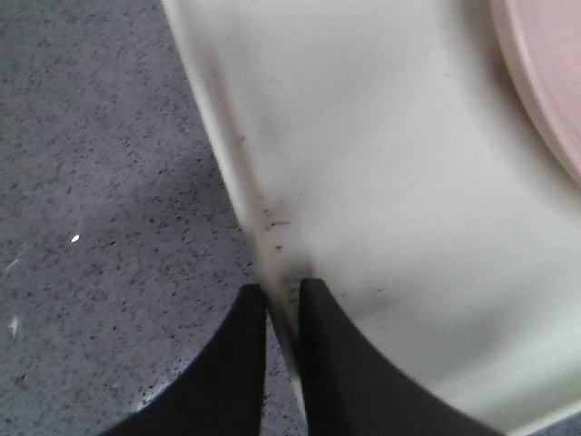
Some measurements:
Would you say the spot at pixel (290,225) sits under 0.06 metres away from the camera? no
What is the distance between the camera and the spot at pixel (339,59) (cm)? About 12.9 centimetres from the camera.
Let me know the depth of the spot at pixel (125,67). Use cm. Somewhere near 26.8 centimetres.
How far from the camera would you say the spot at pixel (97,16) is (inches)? Maybe 10.5 inches.
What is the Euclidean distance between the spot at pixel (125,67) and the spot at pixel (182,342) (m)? roughly 0.169 metres
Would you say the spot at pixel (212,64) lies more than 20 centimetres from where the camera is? no
